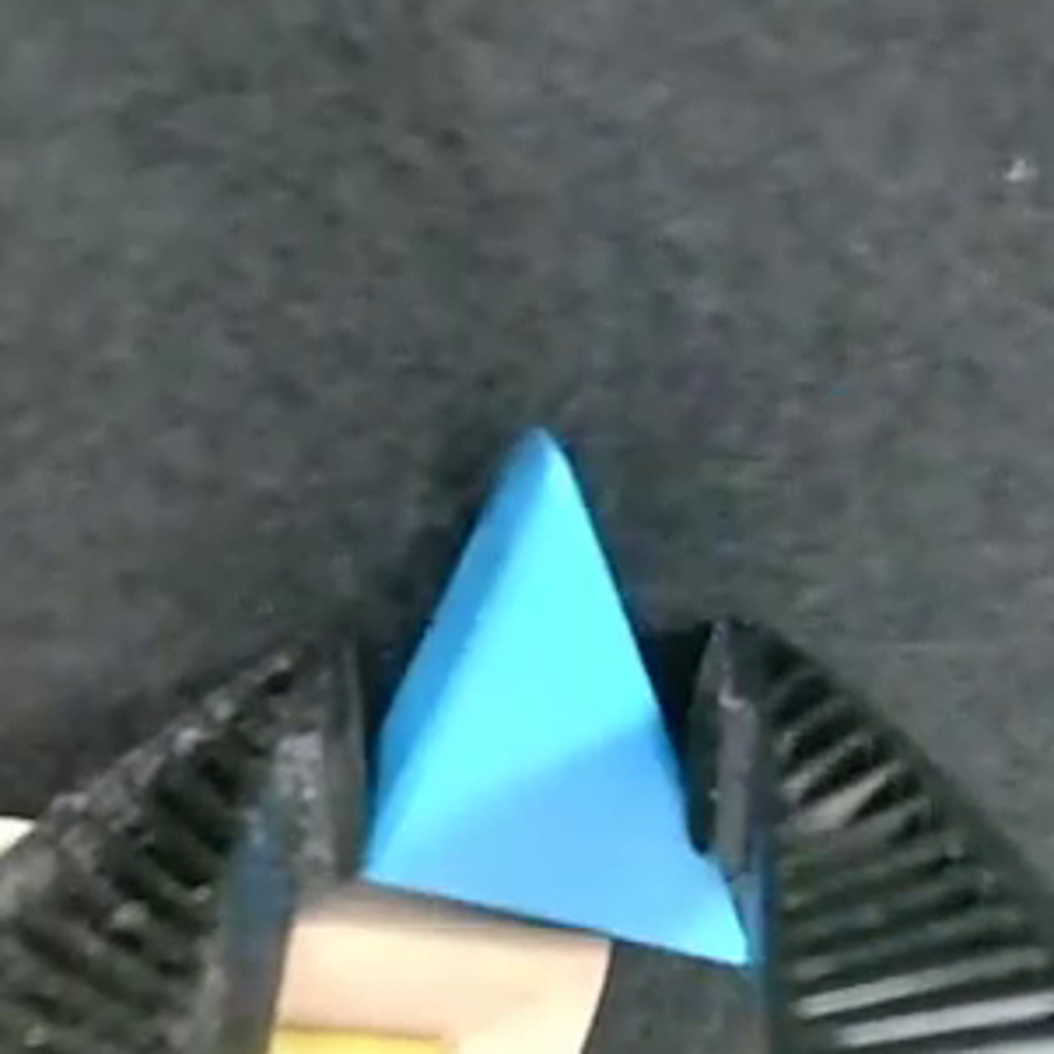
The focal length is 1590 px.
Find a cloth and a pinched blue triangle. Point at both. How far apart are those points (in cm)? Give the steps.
Cloth: at (943, 89), depth ≈ 11.6 cm
Pinched blue triangle: at (541, 723), depth ≈ 12.2 cm
Difference across the image ≈ 5.5 cm
Depth difference = 12.2 - 11.6 = 0.6 cm
Distance = sqrt(difference across the image^2 + depth difference^2) = sqrt(5.5^2 + 0.6^2) = 5.5 cm
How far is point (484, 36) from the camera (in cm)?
10.8
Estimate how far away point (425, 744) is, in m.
0.12
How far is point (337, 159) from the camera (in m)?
0.11
